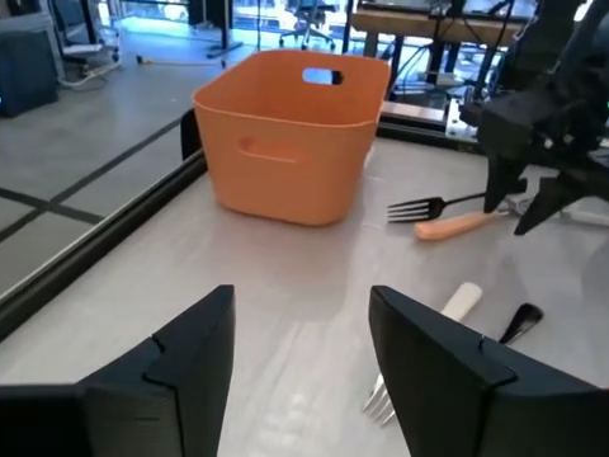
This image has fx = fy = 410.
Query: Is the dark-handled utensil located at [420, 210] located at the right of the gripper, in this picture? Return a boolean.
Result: True
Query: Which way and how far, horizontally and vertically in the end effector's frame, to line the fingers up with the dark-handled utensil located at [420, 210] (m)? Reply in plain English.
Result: The alignment correction needed for the dark-handled utensil located at [420, 210] in the tool frame is 0.17m right and 0.08m down.
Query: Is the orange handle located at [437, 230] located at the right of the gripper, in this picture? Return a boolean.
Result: True
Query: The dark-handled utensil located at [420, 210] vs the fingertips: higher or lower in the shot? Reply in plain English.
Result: In the shot, the dark-handled utensil located at [420, 210] appears higher than the fingertips.
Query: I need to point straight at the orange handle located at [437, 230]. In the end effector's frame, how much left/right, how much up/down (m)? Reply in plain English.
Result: The alignment correction needed for the orange handle located at [437, 230] in the gripper's own frame is 0.17m right and 0.09m down.
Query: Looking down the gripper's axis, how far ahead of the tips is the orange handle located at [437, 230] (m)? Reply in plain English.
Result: For the fingertips to be even with the orange handle located at [437, 230], the arm must advance 0.31m.
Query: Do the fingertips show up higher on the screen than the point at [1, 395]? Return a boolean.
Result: True.
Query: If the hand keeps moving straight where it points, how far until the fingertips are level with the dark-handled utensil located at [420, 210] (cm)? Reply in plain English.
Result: Counting only the direction the gripper points, the dark-handled utensil located at [420, 210] is ahead of the jaw tips by 35cm.
